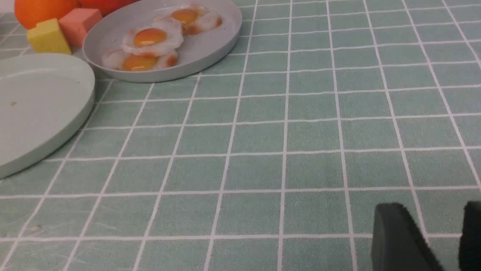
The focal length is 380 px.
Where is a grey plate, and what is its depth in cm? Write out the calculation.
Position in the image: (205, 46)
Endpoints: (84, 54), (241, 22)
Span in the image = √((241 - 84)² + (54 - 22)²) = 160 px
Real span ≈ 18.5 cm
Distance from the camera = focal length · real span / span in the image = 380 · 18.5 / 160 = 43.9 cm
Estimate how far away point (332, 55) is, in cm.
42.5
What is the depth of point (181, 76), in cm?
41.8
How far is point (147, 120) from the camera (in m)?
0.376
